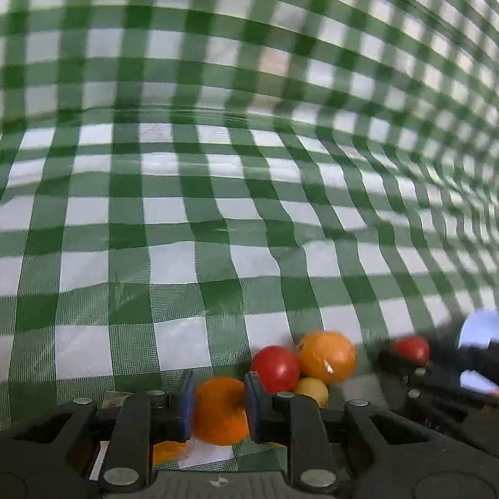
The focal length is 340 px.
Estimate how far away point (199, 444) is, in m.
0.171
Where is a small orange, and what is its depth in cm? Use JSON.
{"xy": [326, 354], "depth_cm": 19.7}
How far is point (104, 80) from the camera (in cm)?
26.7
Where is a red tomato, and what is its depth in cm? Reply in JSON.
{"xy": [414, 348], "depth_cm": 21.8}
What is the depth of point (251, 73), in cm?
30.4
